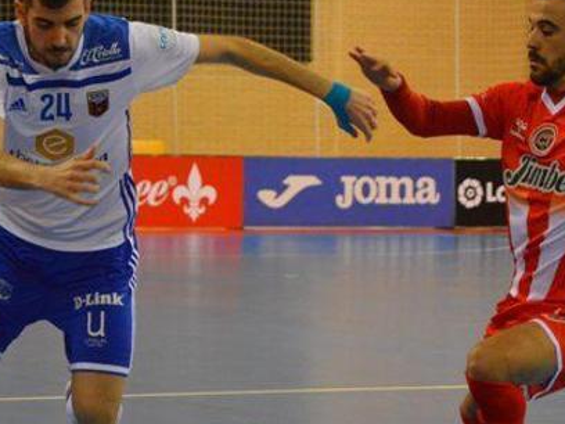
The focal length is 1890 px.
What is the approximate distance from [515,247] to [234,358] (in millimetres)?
4669

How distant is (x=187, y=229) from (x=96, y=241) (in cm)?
1919

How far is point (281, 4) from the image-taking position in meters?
29.3

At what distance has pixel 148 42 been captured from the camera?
679 cm

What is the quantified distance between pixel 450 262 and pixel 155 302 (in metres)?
5.99

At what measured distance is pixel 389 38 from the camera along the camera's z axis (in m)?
30.2

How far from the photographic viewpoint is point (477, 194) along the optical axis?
90.9 ft

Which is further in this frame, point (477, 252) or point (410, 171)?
point (410, 171)

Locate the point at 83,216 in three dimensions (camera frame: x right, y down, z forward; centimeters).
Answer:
(-70, 2, 666)

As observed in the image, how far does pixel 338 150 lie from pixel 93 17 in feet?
75.0

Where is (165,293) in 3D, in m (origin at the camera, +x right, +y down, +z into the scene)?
(-0.98, 0.68, 15.84)

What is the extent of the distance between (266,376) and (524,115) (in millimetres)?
3911

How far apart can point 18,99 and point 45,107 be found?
0.09m

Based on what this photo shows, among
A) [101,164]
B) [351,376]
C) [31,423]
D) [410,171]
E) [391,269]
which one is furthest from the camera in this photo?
[410,171]

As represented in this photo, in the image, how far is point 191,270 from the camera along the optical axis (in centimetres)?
1831

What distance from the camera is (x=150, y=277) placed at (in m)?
17.4

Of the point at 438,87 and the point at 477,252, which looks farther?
the point at 438,87

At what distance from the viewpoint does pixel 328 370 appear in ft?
35.8

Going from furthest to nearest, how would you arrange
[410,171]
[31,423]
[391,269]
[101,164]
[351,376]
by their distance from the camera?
[410,171], [391,269], [351,376], [31,423], [101,164]

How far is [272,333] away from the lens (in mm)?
12804

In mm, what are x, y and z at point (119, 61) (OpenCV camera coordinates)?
(-570, -527, 6650)

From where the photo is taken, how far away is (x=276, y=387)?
1017cm

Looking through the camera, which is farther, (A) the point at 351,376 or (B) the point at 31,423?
(A) the point at 351,376
